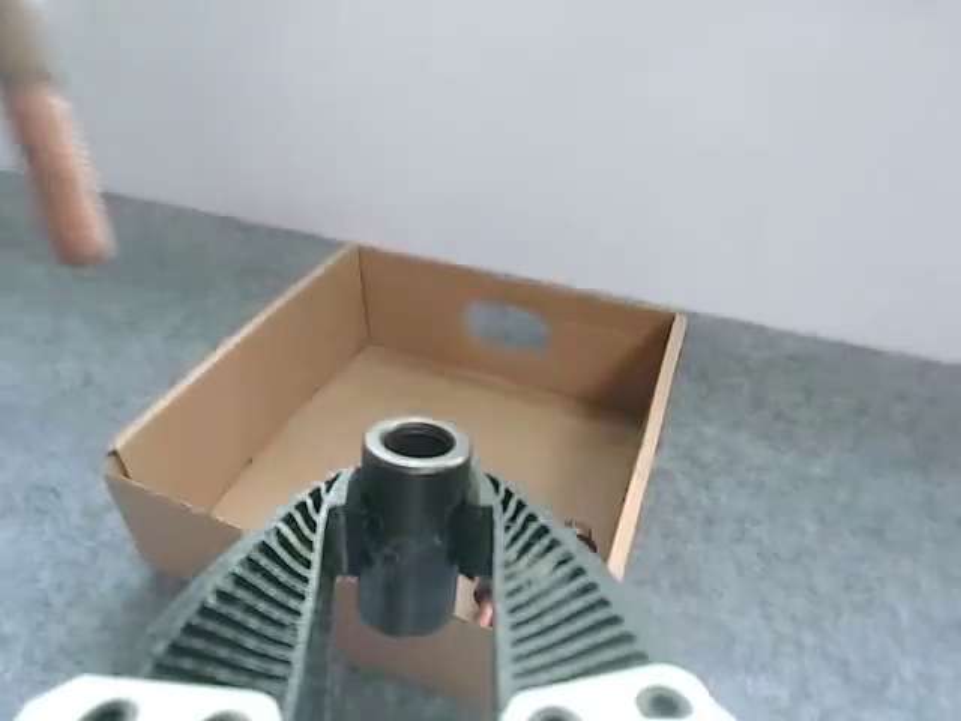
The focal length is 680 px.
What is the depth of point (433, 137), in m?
0.436
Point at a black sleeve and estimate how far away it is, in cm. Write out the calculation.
Position in the image: (410, 518)
Edge pixels: (418, 418), (418, 636)
Apparent span = 636 - 418 = 218 px
Physical span: about 3.8 cm
Depth = focal length * physical span / apparent span = 680 * 3.8 / 218 = 11.9 cm
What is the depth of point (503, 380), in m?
0.396
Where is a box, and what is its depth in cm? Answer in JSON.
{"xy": [271, 376], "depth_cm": 33.6}
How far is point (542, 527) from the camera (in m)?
0.105
